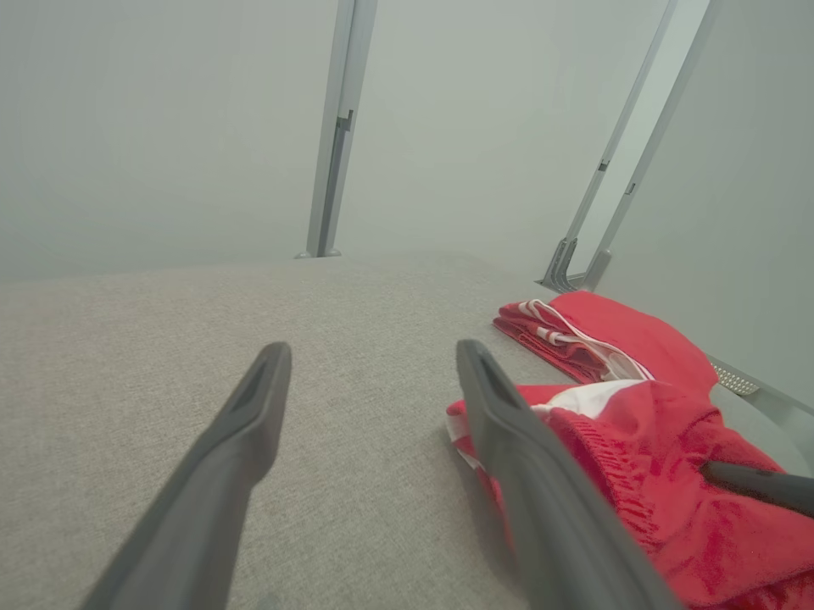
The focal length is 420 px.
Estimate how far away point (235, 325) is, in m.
0.307
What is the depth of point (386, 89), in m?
0.736
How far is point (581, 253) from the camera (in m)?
1.342
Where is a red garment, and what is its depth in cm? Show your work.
Position in the image: (642, 341)
Edge pixels: (507, 305), (712, 387)
Size in the image = √((712 − 507)² + (387 − 305)²) = 221 px
Real size ≈ 18.2 cm
Distance = focal length × real size / size in the image = 420 × 18.2 / 221 = 34.6 cm
